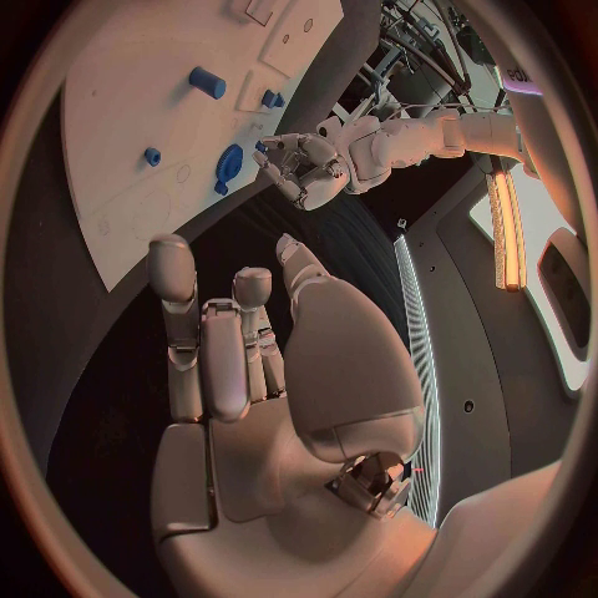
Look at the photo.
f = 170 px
What's farther from the viewpoint: the gear @ (228, 163) or the spot at (410, 263)? spot at (410, 263)
What's farther from the viewpoint: the spot at (198, 237) or the spot at (234, 150)? spot at (198, 237)
What's farther from the viewpoint: the spot at (400, 315) or the spot at (189, 155)? spot at (400, 315)
What's farther from the viewpoint: the spot at (222, 185) or the spot at (408, 319)? spot at (408, 319)
